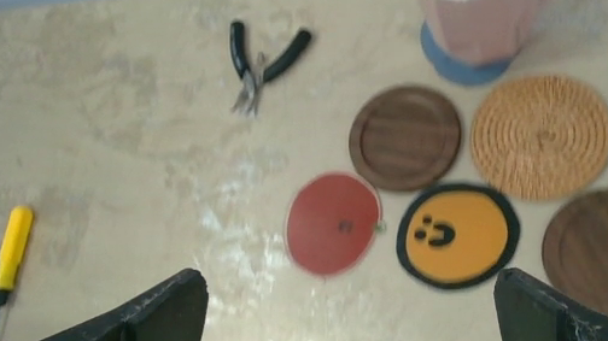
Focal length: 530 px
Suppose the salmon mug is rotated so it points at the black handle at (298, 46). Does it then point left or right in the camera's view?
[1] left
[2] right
[1]

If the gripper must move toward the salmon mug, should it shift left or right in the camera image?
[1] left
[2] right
[2]

